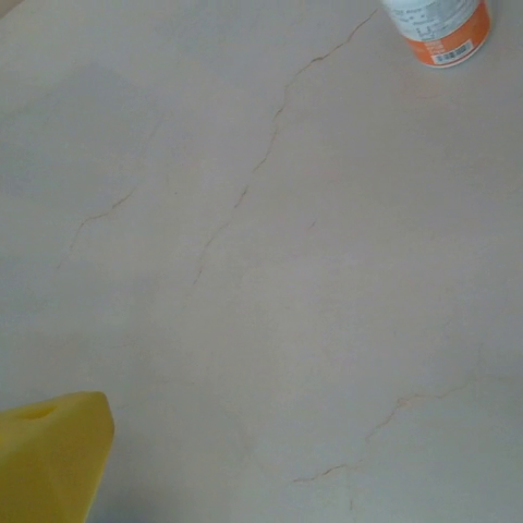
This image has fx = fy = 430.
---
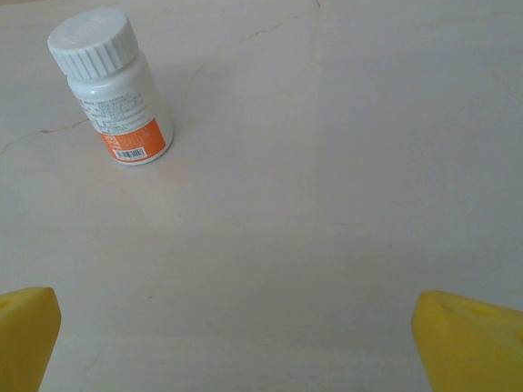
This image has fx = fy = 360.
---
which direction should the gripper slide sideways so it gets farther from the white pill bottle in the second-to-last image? left
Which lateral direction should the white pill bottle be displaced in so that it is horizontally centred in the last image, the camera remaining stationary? right
